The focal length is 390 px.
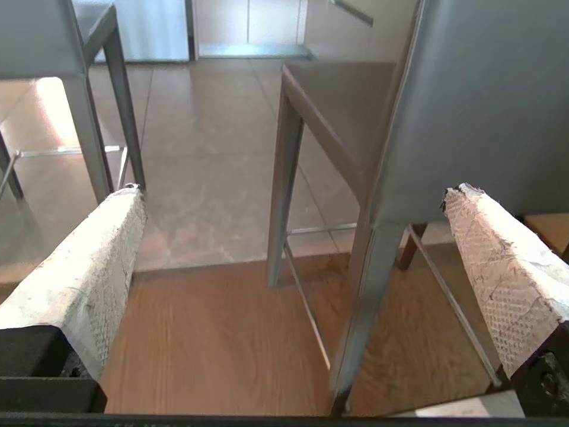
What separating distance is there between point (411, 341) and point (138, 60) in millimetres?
2164

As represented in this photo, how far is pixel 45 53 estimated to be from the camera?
59.1cm

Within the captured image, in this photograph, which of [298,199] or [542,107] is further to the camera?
[298,199]

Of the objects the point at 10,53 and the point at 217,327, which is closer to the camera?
the point at 10,53

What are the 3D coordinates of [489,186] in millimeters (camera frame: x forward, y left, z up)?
(378, -197, 26)

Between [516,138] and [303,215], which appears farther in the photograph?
[303,215]

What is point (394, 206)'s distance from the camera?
0.37 m

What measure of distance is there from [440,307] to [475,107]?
77.9 centimetres

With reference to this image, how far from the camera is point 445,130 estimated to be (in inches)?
12.86

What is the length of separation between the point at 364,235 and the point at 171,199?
94.0 cm

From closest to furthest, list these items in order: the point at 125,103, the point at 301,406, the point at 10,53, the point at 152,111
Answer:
the point at 10,53 < the point at 301,406 < the point at 125,103 < the point at 152,111

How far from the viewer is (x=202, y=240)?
1096 millimetres

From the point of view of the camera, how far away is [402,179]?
0.35 m

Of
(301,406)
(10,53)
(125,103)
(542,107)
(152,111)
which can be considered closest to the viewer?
(542,107)

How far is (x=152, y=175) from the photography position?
1.33m

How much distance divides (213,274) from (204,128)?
0.85 meters

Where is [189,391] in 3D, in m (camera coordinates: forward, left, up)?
(0.750, 0.190, -0.355)

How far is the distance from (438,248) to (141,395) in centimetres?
89.4

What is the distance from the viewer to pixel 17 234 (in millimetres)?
1041

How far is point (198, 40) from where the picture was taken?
232.2 cm

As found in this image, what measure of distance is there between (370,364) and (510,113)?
0.68m

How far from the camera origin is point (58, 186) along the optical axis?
123.2 centimetres

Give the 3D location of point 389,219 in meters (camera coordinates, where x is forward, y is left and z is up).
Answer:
(0.381, -0.102, -0.006)
